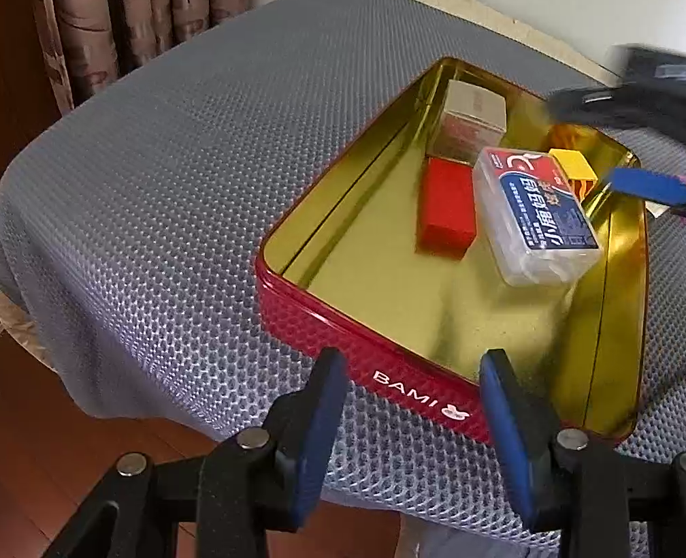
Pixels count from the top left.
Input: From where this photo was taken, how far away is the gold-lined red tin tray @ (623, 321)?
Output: roughly 0.191 m
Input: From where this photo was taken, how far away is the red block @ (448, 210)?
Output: roughly 0.239 m
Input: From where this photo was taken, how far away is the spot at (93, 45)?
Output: roughly 0.498 m
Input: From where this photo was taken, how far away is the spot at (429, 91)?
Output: roughly 0.282 m
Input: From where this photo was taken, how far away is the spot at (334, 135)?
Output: roughly 0.293 m
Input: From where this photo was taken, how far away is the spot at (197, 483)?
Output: roughly 0.076 m
